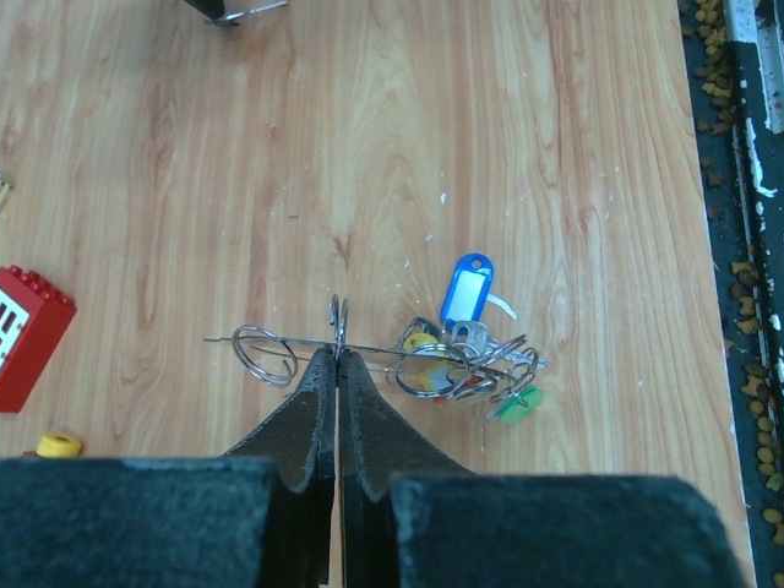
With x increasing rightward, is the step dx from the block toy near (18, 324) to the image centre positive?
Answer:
yes
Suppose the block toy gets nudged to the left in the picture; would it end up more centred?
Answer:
no
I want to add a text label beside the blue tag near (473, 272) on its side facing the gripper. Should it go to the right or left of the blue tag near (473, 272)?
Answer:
left
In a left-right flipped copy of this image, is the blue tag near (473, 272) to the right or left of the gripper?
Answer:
left
